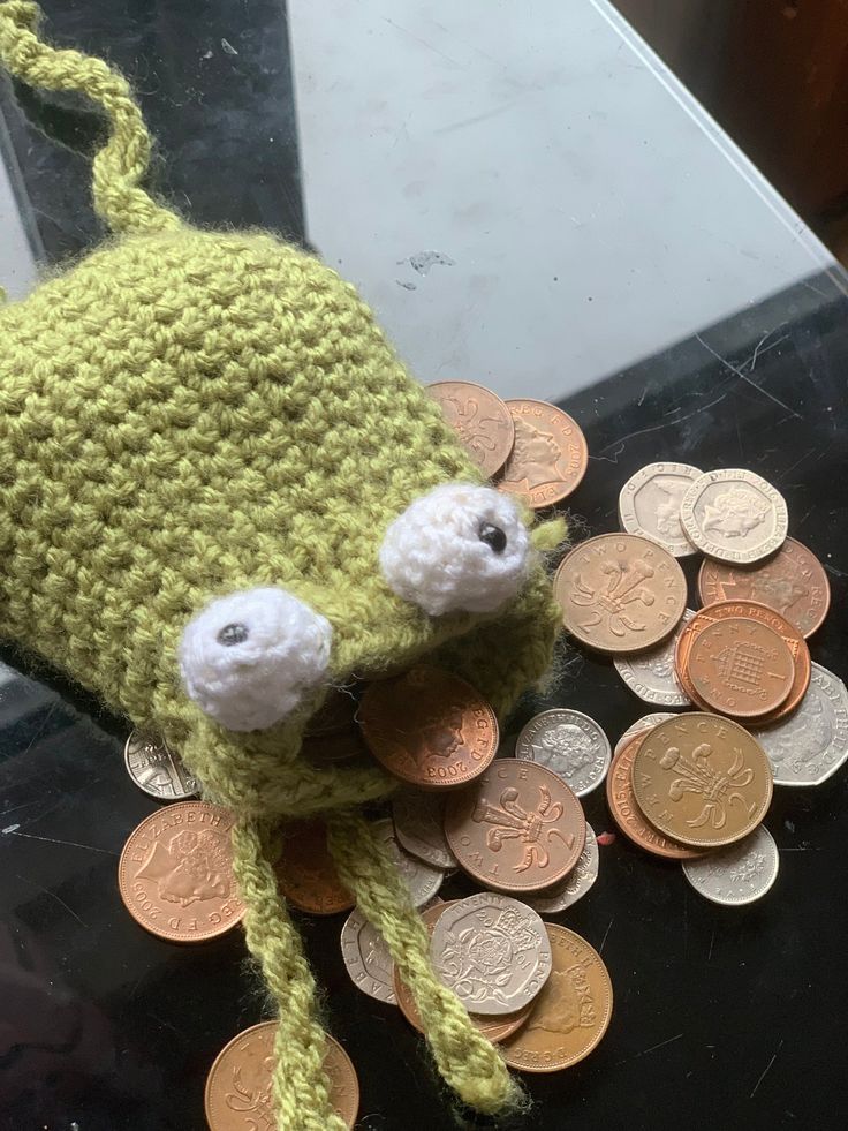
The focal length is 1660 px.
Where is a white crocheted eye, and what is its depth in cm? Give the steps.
Pixel: (254, 657)
Edges: (188, 693), (324, 619)
Apparent size = √((324 - 188)² + (693 - 619)²) = 155 px
Physical size ≈ 2.4 cm
Distance from the camera = focal length · physical size / apparent size = 1660 · 2.4 / 155 = 25.7 cm
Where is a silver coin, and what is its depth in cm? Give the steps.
Pixel: (491, 952)
Edges: (453, 904), (529, 1002)
Apparent size = √((529 - 453)² + (1002 - 904)²) = 124 px
Physical size ≈ 2.2 cm
Distance from the camera = focal length · physical size / apparent size = 1660 · 2.2 / 124 = 29.5 cm
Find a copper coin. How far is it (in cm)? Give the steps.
Pixel: (255, 1083)
Edges: (206, 1086), (355, 1077)
Apparent size = √((355 - 206)² + (1086 - 1077)²) = 149 px
Physical size ≈ 2.5 cm
Distance from the camera = focal length · physical size / apparent size = 1660 · 2.5 / 149 = 27.9 cm
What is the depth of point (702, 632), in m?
0.318
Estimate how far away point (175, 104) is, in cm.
38.2
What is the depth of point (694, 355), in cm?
36.4
